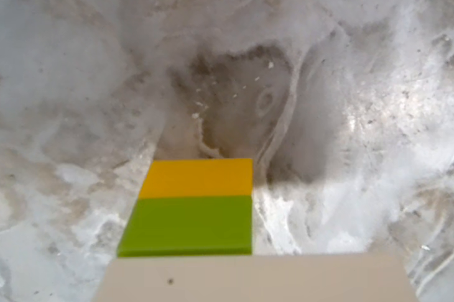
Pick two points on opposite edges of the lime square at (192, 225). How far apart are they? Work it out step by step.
Physical span ≈ 3.0 cm
Edge pixels: (126, 227), (251, 224)
Span in the image = √((251 - 126)² + (227 - 224)²) = 125 px
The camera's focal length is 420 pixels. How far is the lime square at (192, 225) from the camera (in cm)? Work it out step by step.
Distance = focal length × physical span / span in the image = 420 × 3.0 / 125 = 10.1 cm
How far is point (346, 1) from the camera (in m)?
0.113
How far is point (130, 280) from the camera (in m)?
0.084
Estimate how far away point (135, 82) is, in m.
0.121
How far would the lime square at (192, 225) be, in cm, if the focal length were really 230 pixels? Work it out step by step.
Distance = focal length × physical span / span in the image = 230 × 3.0 / 125 = 5.5 cm
